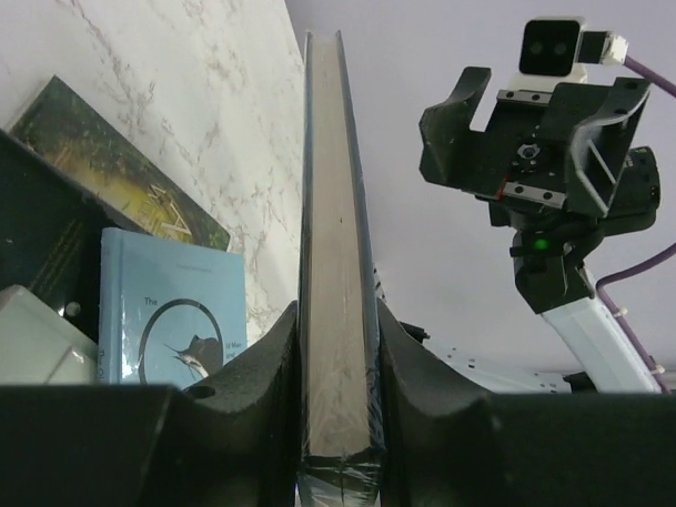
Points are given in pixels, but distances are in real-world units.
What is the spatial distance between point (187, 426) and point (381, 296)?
0.867 m

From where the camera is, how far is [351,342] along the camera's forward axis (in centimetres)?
10.3

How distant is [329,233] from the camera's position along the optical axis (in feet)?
0.411

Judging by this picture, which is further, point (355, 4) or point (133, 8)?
point (355, 4)

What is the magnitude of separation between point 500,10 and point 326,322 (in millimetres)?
725

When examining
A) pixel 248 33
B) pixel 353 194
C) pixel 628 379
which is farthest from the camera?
pixel 248 33

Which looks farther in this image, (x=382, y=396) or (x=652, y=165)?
(x=652, y=165)

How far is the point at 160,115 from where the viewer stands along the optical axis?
1.434 feet

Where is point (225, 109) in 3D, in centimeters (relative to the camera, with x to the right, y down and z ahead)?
(-13.9, -17.8, 53.7)

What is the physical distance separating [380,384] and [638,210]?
361 mm

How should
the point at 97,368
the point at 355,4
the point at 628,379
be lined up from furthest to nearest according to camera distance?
the point at 355,4
the point at 628,379
the point at 97,368

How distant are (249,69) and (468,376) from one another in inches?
19.72

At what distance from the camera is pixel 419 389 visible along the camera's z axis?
7.3 cm

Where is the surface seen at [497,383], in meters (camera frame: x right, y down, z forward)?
(0.196, 0.160, 0.530)

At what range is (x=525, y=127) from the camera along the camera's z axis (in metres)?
0.333

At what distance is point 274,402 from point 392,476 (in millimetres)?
26

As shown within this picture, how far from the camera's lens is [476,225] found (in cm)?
79.1

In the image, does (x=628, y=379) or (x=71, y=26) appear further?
(x=628, y=379)

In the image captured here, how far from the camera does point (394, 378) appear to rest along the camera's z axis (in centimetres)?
8.1

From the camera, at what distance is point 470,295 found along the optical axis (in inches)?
33.26

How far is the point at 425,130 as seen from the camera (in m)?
0.268

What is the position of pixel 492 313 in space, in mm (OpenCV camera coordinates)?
(300, 117, 842)

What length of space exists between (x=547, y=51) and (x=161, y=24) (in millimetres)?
383
